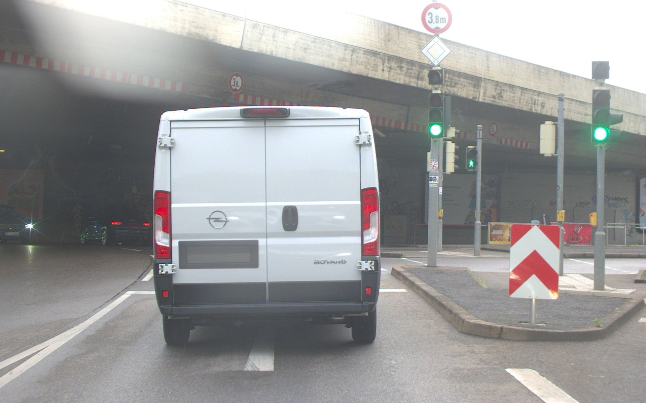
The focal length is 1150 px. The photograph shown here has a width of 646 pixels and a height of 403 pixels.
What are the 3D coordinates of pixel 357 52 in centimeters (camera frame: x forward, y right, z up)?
(3286, 104, 412)

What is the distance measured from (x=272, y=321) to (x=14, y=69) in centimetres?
2094

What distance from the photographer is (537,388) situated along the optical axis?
342 inches

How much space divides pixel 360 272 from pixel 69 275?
11.0 metres

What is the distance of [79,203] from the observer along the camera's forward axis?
58.6 m

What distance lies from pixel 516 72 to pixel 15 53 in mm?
18675

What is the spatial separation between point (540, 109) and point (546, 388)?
33204 millimetres

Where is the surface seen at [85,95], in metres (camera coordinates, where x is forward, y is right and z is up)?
(34.08, -6.95, 2.99)

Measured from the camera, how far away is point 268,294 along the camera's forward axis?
985 cm

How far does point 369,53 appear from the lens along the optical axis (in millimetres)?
33298

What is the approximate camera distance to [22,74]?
2969 cm

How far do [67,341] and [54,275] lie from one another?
8.77 m

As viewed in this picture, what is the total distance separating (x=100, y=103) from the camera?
36394 mm

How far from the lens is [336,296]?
32.4ft

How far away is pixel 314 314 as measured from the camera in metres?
9.83

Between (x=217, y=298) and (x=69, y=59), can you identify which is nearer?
(x=217, y=298)

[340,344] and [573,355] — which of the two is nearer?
[340,344]

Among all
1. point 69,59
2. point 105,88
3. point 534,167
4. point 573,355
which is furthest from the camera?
point 534,167

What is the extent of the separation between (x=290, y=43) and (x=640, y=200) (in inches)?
1207

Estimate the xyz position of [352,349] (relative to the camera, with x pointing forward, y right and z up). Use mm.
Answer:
(9872, 273, -1292)

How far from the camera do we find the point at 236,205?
9.89 meters

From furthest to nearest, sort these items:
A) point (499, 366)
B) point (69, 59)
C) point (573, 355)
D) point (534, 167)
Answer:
point (534, 167) > point (69, 59) > point (573, 355) > point (499, 366)

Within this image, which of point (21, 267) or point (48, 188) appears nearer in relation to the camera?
point (21, 267)
